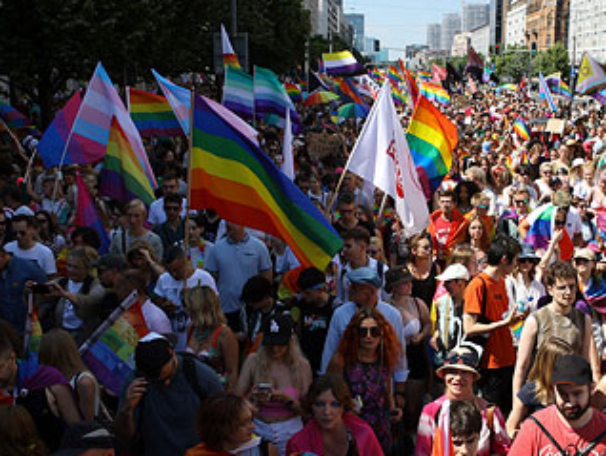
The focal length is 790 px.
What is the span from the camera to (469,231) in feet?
26.9

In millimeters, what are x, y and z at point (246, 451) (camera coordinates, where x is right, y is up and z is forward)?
(-265, -1059, 3759)

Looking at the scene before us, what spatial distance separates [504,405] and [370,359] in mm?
1607

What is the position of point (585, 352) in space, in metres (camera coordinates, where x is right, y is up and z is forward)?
(1.82, -0.79, 4.86)

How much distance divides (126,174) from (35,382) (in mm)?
4486

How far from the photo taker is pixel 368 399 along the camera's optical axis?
16.1 ft

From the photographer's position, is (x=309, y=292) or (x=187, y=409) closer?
(x=187, y=409)

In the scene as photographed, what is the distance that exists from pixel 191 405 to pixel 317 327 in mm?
1618

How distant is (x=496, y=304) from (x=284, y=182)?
6.06 feet

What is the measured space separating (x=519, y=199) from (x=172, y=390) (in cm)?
709

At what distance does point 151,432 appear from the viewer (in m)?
4.19

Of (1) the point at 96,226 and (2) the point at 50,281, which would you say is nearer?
(2) the point at 50,281

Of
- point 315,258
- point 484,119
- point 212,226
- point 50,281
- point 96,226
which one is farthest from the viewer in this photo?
point 484,119

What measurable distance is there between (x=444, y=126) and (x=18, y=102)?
20893 millimetres

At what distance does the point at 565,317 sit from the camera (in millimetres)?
4893

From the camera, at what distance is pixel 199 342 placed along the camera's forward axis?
5.17 metres

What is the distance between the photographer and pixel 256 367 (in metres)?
4.66

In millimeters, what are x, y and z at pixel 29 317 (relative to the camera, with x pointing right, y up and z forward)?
(-1967, -667, 6085)

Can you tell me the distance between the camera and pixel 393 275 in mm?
5827

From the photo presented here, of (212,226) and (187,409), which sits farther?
(212,226)

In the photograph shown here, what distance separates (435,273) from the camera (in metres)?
8.22

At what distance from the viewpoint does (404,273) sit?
228 inches

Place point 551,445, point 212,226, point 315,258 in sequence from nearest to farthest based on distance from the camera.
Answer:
point 551,445, point 315,258, point 212,226
